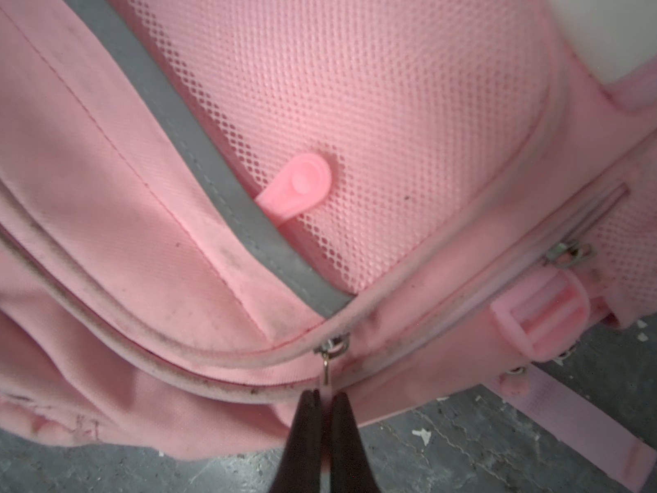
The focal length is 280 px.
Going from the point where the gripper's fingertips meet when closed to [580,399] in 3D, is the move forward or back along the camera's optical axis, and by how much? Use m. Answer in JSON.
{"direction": "forward", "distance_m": 0.071}

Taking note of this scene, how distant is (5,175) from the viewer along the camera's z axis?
8.1 cm

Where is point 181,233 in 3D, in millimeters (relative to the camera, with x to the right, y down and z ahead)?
(-47, -4, 87)

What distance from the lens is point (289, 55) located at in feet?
0.255

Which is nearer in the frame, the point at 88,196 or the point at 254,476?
the point at 88,196

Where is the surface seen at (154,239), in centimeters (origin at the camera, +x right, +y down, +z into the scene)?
(-5.5, -0.2, 8.6)

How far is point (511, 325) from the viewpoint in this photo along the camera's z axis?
0.099 m

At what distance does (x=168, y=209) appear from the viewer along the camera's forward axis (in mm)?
86

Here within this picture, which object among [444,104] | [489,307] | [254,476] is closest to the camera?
[444,104]

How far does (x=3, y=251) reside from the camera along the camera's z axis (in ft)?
0.293

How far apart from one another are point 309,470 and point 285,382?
3.2 cm

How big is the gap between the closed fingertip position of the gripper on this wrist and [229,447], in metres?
0.042

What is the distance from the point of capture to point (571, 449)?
0.165 metres

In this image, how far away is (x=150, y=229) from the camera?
0.086 metres

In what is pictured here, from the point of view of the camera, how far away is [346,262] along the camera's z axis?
81 mm

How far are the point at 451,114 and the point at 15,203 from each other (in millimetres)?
129

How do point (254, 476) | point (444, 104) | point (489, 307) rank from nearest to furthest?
point (444, 104), point (489, 307), point (254, 476)

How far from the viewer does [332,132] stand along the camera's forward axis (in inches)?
3.09

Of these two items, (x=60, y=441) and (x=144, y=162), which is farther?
(x=60, y=441)

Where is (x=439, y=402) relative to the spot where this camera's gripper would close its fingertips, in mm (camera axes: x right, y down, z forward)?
(68, 37, 71)

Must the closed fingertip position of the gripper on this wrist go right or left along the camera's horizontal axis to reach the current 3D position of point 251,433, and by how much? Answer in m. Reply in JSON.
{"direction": "left", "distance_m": 0.026}

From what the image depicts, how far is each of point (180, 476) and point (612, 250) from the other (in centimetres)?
23.4

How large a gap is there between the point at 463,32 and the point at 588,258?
3.24 inches

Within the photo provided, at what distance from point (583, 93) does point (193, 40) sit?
0.375ft

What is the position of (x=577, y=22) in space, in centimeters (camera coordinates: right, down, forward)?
(7.0, -5.9, 7.9)

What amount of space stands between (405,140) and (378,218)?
0.021m
